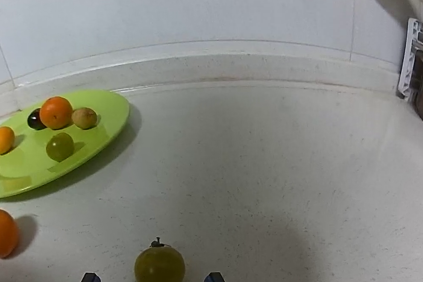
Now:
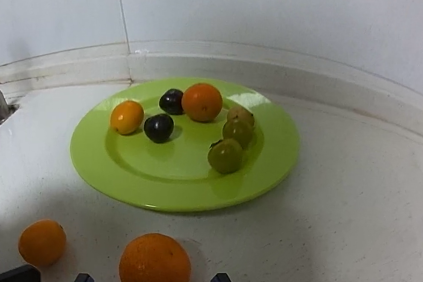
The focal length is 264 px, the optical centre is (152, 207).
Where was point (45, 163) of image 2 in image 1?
out of view
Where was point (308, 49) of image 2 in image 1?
[155, 40]
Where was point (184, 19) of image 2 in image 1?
[48, 48]
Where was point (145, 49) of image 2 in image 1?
[26, 82]
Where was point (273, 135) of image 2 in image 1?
[109, 120]
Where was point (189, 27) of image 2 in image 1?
[53, 54]
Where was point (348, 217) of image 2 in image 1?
[175, 165]
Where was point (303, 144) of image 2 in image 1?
[145, 120]
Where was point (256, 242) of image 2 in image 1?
[79, 204]
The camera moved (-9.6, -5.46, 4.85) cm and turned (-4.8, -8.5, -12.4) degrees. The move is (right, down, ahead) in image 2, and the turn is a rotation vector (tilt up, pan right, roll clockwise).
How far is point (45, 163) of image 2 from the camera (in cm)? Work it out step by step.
Match in image 1: out of view, so can't triangulate
Depth: about 25.9 cm
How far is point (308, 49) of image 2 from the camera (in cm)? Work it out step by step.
Match in image 1: (155, 40)
Lens distortion: too large to triangulate
Depth: about 25.4 cm
